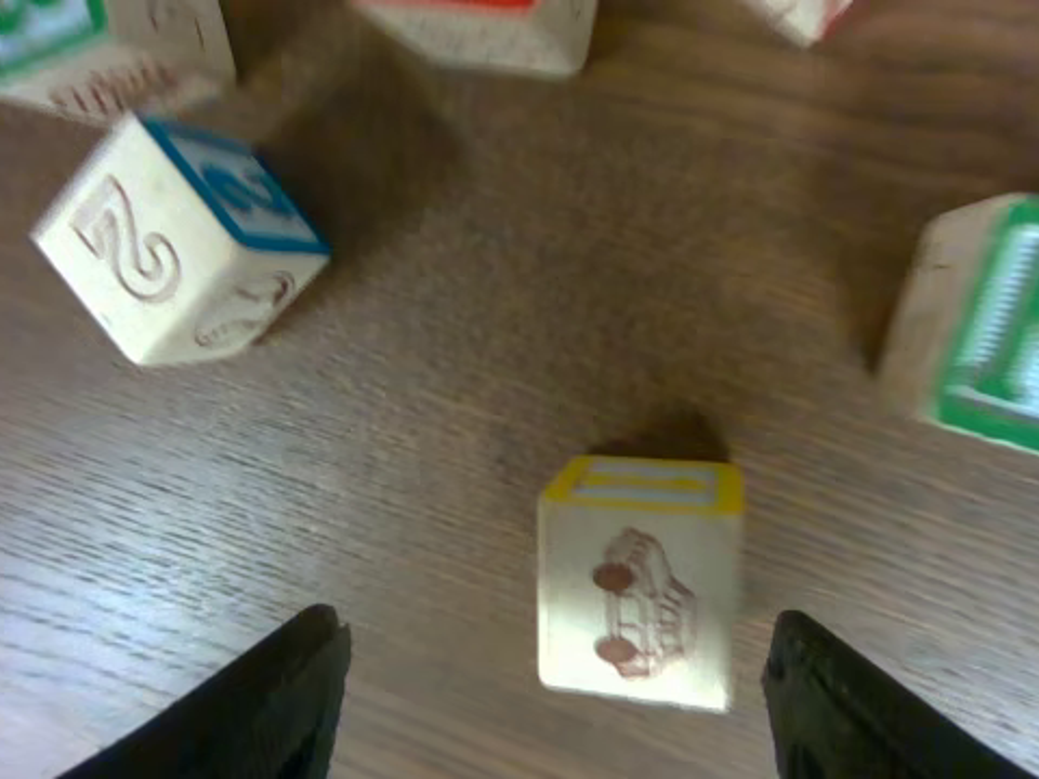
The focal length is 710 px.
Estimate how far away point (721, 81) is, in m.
0.12
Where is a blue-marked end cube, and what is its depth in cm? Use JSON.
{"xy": [219, 163], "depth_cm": 12.4}
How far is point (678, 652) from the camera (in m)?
0.10
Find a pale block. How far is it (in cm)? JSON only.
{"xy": [180, 245], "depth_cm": 11.5}
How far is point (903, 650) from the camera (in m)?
0.13
